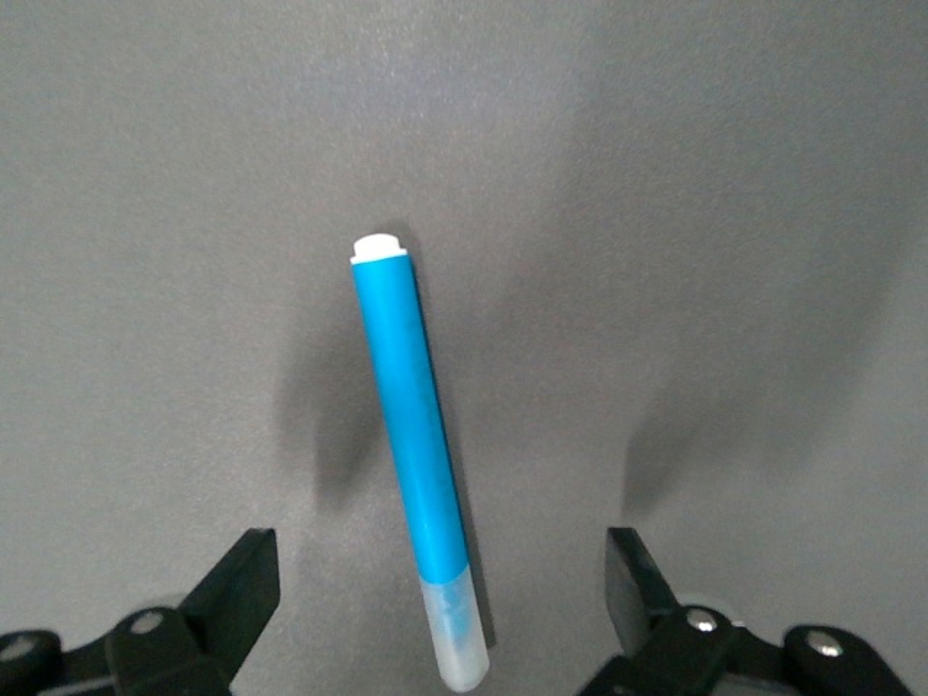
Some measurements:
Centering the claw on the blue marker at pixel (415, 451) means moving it 0.3 cm left and 3.3 cm up.
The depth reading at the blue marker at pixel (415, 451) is 15.2 cm.
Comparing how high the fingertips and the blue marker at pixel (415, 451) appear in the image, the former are lower.
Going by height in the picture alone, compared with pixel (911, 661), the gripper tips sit higher.
